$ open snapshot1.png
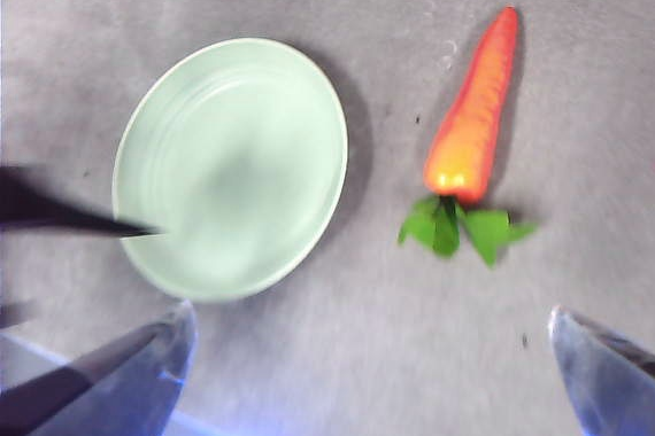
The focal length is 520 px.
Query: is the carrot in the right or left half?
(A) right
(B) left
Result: A
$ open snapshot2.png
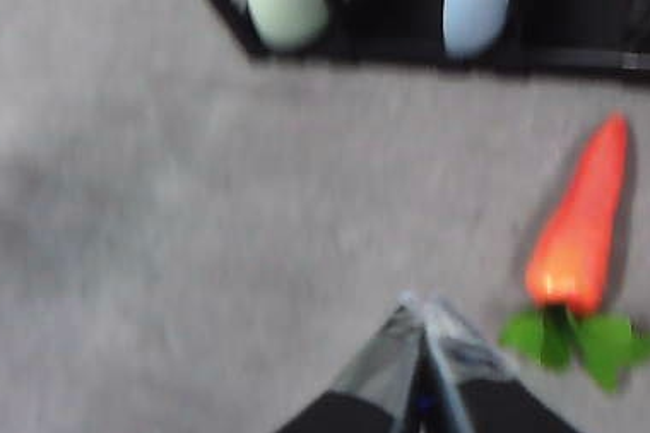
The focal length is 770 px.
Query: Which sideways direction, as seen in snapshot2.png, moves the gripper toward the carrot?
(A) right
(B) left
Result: A
